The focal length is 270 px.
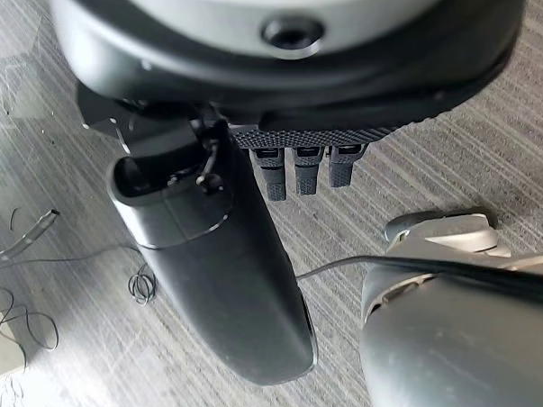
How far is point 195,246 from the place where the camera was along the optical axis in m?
0.065

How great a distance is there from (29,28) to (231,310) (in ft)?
5.453

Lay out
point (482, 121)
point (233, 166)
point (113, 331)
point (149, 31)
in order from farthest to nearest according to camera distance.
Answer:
point (113, 331)
point (482, 121)
point (233, 166)
point (149, 31)

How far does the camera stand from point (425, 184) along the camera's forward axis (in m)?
0.578

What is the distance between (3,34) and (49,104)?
0.538 m

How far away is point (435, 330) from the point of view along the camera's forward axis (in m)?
0.082

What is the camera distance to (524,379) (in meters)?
0.058

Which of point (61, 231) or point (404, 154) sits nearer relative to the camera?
point (404, 154)

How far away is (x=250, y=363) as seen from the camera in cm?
7.8

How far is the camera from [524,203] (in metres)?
0.526

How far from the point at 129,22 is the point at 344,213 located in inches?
24.38

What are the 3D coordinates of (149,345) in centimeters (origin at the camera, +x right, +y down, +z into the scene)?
(-40.6, 47.3, 88.5)

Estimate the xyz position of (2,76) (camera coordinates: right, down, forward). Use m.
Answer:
(-1.236, -0.580, 1.260)

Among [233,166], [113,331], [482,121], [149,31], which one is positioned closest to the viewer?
[149,31]

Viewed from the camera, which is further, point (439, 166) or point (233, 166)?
point (439, 166)

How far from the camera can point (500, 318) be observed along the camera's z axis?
75 millimetres

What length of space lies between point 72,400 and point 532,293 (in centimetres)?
155.8

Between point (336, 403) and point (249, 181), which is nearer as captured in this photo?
point (249, 181)

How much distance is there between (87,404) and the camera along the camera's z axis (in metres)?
1.039

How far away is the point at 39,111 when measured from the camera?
1.142 metres

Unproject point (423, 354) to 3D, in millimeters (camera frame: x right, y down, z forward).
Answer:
(45, 45, 79)

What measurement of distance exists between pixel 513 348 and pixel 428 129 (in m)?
0.612

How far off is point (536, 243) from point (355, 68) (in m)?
0.696
